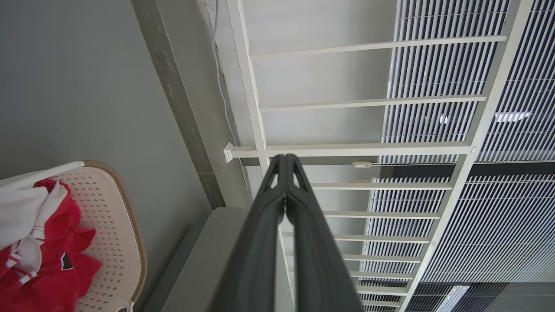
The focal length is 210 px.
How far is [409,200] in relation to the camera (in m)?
1.01

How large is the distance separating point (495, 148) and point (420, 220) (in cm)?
46.3

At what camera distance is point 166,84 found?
0.65 metres

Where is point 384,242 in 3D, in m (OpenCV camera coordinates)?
(0.610, 0.528, 1.173)

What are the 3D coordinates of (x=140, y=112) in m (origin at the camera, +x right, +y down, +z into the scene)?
(-0.371, -0.102, 0.576)

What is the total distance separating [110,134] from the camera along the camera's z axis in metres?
0.49

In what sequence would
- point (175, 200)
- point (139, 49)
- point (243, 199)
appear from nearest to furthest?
point (139, 49)
point (175, 200)
point (243, 199)

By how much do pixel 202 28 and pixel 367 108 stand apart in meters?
0.78

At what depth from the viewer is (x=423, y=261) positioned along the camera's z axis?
1.12 meters

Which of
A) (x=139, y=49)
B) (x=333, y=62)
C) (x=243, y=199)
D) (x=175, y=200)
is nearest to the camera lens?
(x=139, y=49)

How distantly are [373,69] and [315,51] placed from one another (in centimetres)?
38.4

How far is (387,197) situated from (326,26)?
2.698 ft

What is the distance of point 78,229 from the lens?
0.36 meters

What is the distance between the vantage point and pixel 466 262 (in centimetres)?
122.3

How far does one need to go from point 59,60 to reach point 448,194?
4.395 ft

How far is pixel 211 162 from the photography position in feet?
2.67

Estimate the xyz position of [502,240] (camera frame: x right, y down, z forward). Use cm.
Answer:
(126.3, 51.0, 109.9)

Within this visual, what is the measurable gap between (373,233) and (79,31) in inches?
55.14

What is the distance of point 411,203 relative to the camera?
3.331 ft

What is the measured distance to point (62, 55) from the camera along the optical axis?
15.23 inches

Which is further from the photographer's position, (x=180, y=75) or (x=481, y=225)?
(x=481, y=225)

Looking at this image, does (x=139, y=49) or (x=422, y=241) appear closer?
(x=139, y=49)

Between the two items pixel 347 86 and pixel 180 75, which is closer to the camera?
pixel 180 75
